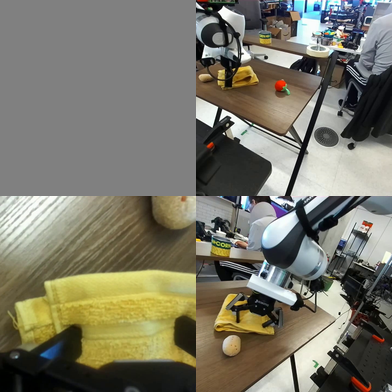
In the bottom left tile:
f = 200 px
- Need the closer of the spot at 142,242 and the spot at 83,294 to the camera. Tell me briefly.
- The nearer one is the spot at 83,294.
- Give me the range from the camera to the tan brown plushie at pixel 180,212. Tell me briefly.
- Depth: 138 millimetres.
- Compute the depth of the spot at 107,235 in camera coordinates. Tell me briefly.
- 148 millimetres.
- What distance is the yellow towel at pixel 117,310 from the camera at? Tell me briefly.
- 129 millimetres, roughly.
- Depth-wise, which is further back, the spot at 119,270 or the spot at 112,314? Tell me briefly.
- Farther: the spot at 119,270
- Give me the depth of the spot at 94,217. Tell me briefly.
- The depth is 144 millimetres.
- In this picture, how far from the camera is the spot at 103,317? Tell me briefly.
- The spot at 103,317 sits about 129 millimetres away.
